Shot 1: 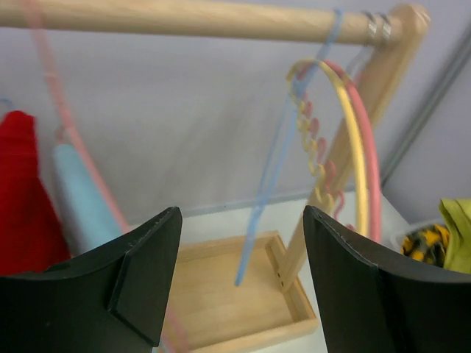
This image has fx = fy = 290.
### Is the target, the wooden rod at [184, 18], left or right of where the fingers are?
left

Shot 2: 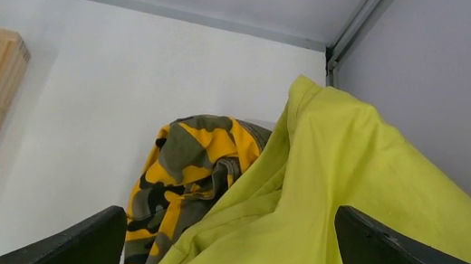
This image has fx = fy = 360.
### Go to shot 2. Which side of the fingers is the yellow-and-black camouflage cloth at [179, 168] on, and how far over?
left by 50 mm

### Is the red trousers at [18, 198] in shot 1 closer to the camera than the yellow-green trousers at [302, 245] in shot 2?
no

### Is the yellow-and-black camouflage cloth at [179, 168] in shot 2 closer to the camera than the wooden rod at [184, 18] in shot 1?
no

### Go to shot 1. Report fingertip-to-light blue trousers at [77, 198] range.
272 mm

